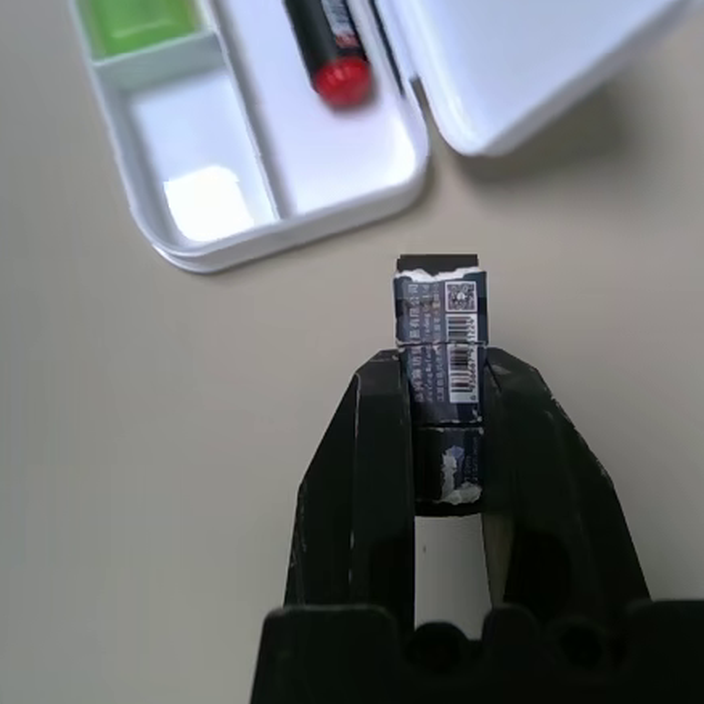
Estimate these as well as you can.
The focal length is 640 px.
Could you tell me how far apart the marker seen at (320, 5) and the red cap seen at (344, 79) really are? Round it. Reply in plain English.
The red cap seen at (344, 79) lies at a distance from the marker seen at (320, 5) of about 0.02 meters.
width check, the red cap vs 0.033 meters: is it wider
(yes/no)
No
